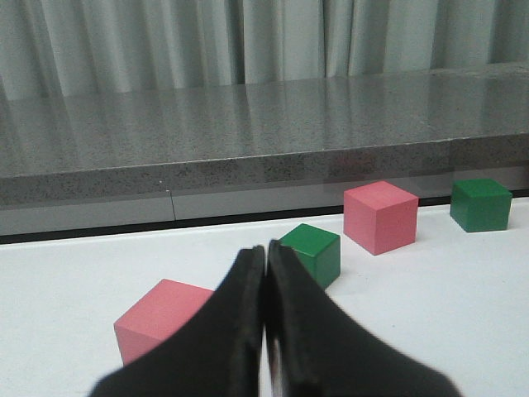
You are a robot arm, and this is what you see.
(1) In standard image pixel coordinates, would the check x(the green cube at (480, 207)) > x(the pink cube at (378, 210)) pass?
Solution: yes
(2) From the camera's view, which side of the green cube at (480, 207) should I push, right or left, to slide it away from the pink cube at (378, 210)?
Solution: left
